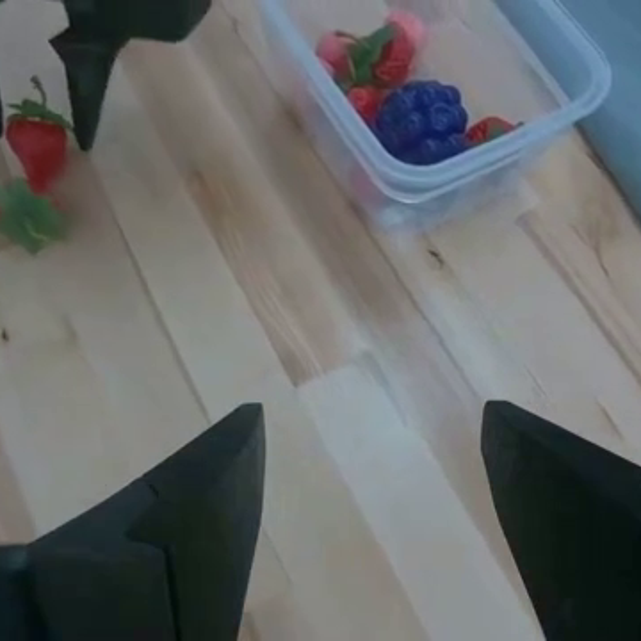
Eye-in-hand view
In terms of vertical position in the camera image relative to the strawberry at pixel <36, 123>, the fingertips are further down.
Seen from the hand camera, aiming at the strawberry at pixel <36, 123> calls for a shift up.
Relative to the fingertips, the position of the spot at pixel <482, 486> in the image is lower.
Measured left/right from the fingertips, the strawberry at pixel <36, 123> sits 16.8 centimetres left.
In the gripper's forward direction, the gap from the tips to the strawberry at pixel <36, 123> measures 23.7 centimetres.
